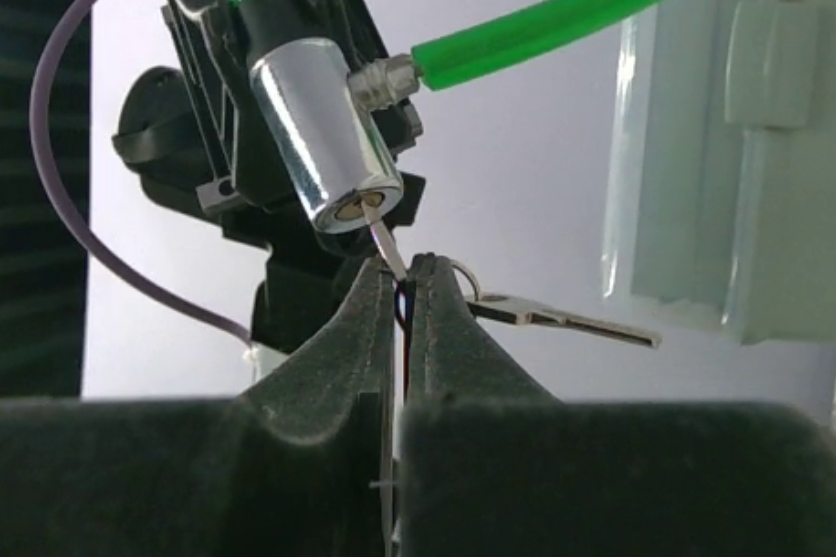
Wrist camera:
### What does the cylinder measure lengthwise in mm?
43

### Ignore everything else; how wide is the cylinder in mm?
21

### Depth of the green tube at <490, 46> from the viewer in mm?
154

